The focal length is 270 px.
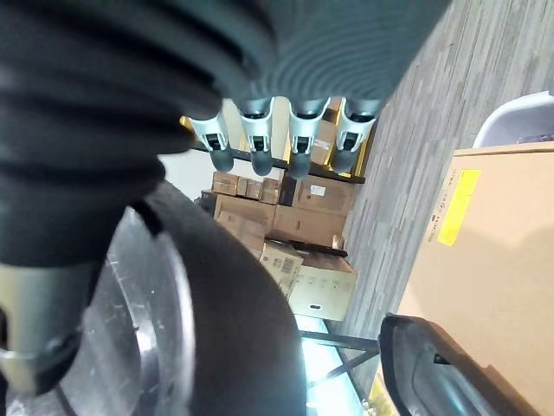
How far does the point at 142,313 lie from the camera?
143 mm

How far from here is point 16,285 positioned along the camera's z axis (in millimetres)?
73

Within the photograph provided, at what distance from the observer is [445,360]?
0.991 feet

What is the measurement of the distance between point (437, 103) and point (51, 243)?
5.126 feet

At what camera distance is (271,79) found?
0.080 meters

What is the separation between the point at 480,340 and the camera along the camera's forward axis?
301mm

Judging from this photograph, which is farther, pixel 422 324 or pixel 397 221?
pixel 397 221

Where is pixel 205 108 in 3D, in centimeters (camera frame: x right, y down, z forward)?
(-1.4, -2.7, 6.6)

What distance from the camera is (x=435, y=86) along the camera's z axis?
1.286 meters

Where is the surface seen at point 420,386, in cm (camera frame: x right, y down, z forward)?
(19.3, 20.2, 33.2)

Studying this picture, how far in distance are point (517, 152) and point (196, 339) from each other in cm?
40.4

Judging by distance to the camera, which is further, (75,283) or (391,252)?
(391,252)

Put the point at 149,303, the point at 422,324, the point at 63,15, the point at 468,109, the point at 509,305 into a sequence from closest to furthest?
the point at 63,15
the point at 149,303
the point at 509,305
the point at 422,324
the point at 468,109

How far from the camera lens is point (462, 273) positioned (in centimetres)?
34.8

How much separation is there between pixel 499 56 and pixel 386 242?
878mm

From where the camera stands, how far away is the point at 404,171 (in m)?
1.406

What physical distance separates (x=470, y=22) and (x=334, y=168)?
4.866ft

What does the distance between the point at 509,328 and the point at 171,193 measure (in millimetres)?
349

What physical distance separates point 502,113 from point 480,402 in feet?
1.327

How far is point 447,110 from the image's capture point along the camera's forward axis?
3.861ft

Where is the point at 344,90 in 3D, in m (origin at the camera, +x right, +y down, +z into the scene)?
(0.026, -0.042, 0.087)

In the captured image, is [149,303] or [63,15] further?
[149,303]

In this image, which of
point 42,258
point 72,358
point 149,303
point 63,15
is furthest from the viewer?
point 149,303
